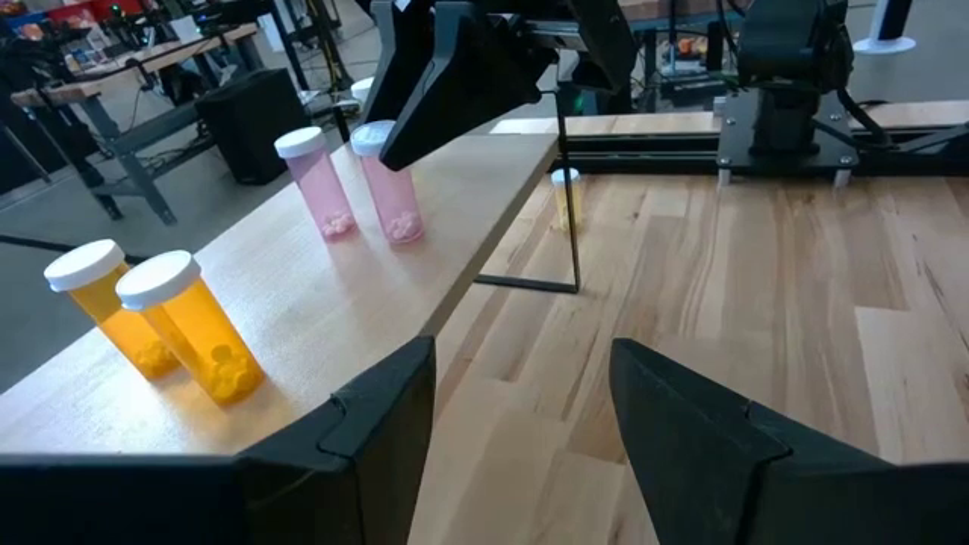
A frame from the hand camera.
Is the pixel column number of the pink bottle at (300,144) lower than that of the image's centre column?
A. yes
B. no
A
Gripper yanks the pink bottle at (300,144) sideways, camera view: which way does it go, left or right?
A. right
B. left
A
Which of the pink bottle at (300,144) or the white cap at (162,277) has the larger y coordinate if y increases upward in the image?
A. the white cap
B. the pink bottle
B
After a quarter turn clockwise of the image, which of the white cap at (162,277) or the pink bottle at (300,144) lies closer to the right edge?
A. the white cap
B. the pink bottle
B
